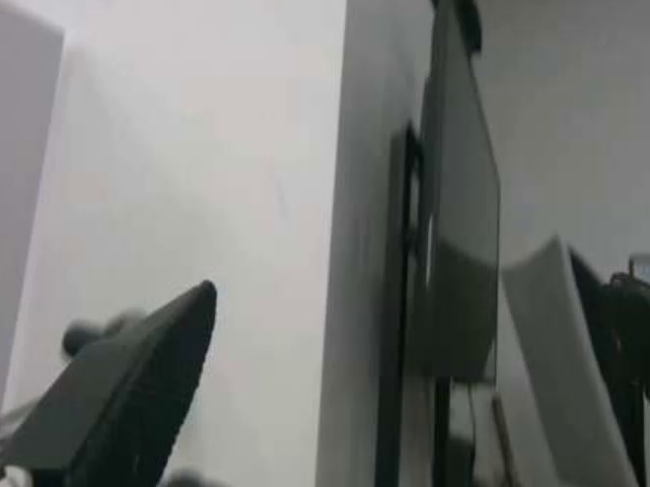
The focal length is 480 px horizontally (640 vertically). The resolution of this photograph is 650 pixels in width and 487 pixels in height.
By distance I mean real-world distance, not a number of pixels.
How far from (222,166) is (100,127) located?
0.381m

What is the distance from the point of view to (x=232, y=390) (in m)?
0.976

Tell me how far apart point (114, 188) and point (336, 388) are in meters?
0.646

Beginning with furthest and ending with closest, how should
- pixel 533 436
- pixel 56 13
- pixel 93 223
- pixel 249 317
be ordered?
pixel 533 436
pixel 56 13
pixel 93 223
pixel 249 317

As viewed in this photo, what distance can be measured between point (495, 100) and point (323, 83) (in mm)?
2474

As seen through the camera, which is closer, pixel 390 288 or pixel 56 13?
pixel 390 288

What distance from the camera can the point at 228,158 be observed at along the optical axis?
3.495ft

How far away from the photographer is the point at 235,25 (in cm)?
111.8

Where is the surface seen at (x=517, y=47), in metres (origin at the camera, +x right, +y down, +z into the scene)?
(1.289, -0.984, 3.146)

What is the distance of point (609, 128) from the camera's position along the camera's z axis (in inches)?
108.66

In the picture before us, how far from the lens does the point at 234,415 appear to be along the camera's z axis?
96.6 centimetres

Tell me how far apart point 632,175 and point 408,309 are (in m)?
2.321

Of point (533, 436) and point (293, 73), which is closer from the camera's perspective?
point (293, 73)

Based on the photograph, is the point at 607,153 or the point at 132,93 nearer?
the point at 132,93

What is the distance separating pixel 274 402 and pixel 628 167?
8.531 ft

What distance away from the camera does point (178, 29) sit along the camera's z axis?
3.898ft

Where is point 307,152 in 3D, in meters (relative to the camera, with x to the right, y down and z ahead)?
(-0.034, -0.137, 0.987)

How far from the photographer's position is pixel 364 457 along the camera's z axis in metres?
1.029

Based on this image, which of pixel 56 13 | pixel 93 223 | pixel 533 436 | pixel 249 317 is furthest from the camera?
pixel 533 436

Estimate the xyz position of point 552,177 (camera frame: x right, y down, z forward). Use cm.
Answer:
(141.5, -30.4, 289.5)

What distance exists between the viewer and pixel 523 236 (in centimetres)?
292.1

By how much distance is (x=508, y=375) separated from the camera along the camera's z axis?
2700mm

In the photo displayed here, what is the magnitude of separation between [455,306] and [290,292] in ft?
1.070
